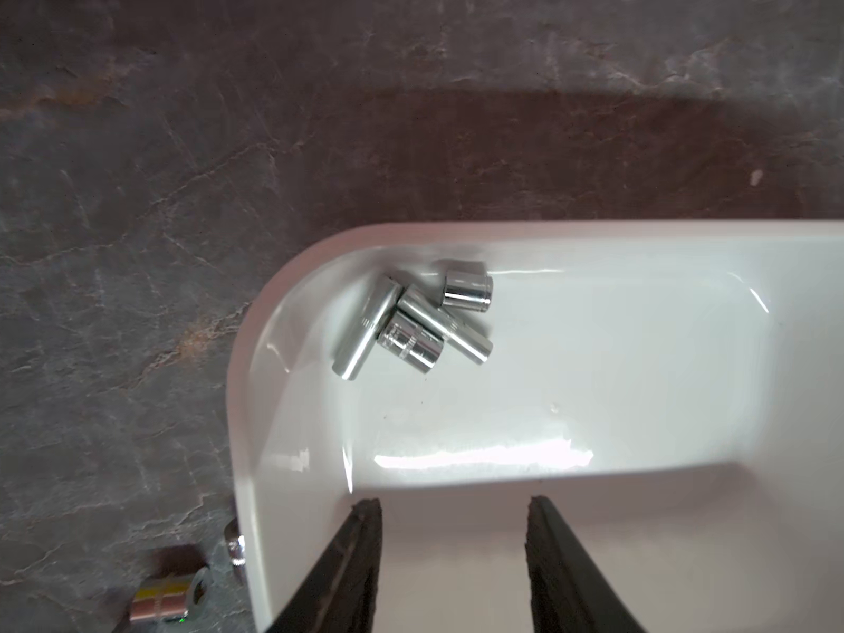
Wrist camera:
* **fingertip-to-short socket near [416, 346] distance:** 73 millimetres
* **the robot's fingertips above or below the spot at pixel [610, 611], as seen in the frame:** above
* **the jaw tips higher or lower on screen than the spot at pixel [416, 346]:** lower
